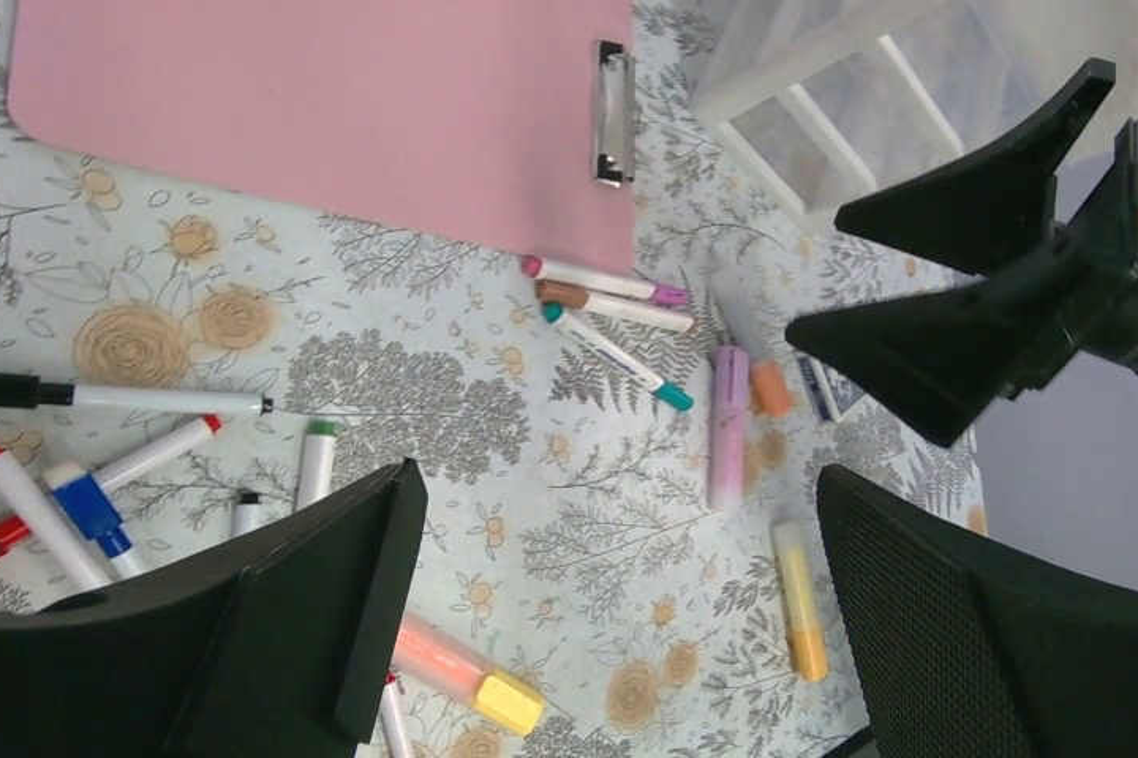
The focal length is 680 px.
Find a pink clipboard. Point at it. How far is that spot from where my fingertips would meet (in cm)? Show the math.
Where the fingertips would meet: pixel (616, 472), depth ≈ 14.9 cm
Pink clipboard: pixel (392, 111), depth ≈ 36.2 cm
Forward = object depth - fingertip depth = 36.2 - 14.9 = 21.3 cm
Right of the fingertips ≈ -12.3 cm
Down from the fingertips ≈ -16.6 cm
Straight-line distance = √(forward² + right² + down²) = √(21.3² + (-12.3)² + (-16.6)²) = 29.7 cm
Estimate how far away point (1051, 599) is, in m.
0.07
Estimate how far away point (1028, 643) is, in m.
0.07
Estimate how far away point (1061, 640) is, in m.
0.07
